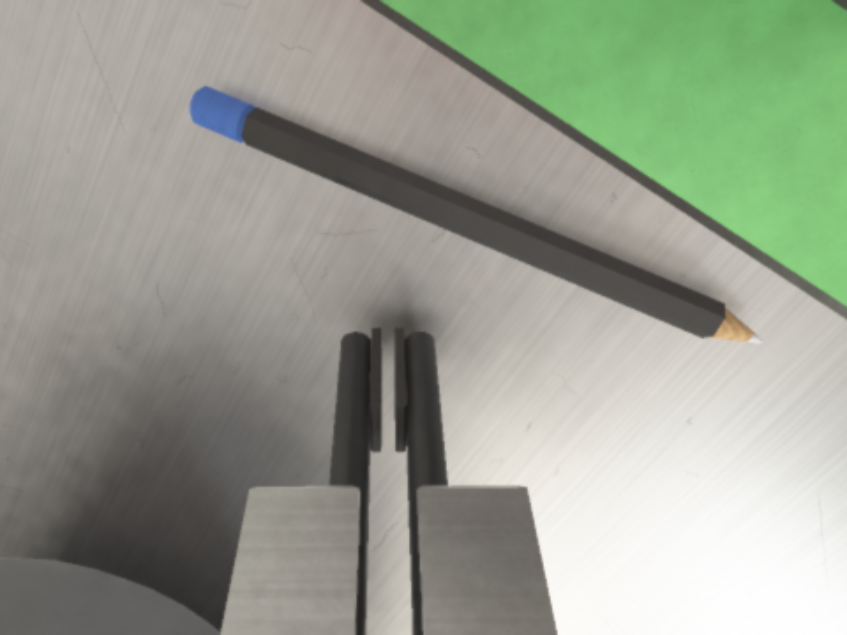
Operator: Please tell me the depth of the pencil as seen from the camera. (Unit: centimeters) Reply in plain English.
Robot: Maybe 10.8 cm.
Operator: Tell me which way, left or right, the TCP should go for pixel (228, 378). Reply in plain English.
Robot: I'd say left.
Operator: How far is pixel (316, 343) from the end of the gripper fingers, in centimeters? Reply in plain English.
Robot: About 1.9 cm.
